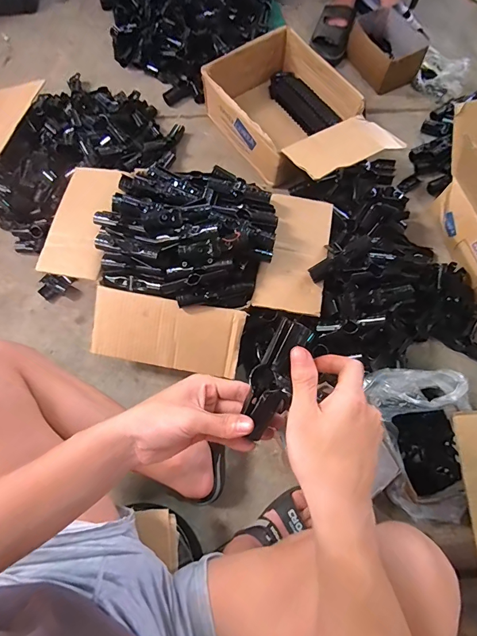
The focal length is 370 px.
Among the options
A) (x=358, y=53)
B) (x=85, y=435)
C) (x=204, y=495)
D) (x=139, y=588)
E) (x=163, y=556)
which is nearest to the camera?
(x=85, y=435)

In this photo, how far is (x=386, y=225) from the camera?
2.816 feet

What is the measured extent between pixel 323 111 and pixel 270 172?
26.6 cm

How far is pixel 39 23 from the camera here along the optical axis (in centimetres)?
116.0

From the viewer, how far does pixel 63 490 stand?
0.35m

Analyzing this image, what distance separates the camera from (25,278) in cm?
88.1

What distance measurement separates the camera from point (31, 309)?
0.86m

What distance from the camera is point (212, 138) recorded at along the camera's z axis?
102.0 centimetres

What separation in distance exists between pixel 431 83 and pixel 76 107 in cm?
97.6

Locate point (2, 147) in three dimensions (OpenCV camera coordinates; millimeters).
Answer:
(-585, -422, 908)

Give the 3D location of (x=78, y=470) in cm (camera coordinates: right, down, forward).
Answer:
(-15.2, 14.4, 34.8)

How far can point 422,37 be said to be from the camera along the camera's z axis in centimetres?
107.7

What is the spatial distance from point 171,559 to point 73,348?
480mm

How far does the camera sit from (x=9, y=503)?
1.105 feet

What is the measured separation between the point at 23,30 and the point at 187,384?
1381mm

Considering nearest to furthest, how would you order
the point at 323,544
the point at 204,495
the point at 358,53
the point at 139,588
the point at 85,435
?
the point at 323,544, the point at 85,435, the point at 139,588, the point at 204,495, the point at 358,53

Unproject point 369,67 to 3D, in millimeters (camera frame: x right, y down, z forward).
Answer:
(369, -704, 1032)

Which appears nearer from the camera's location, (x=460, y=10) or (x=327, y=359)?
(x=327, y=359)

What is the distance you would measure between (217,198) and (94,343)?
38.1cm

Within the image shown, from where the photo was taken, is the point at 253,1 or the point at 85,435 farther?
the point at 253,1

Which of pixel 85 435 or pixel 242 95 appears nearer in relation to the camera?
pixel 85 435

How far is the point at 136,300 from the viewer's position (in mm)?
724

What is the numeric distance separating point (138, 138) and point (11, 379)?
2.345 feet
